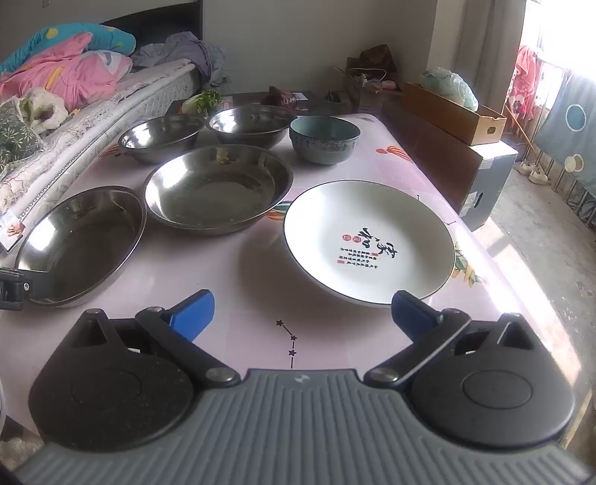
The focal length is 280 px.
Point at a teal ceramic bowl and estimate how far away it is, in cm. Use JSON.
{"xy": [323, 140], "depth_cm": 39.3}
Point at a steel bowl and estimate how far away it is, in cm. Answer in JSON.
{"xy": [170, 133], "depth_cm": 47.7}
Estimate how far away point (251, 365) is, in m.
0.200
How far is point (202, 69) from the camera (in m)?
1.387
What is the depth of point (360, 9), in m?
1.495
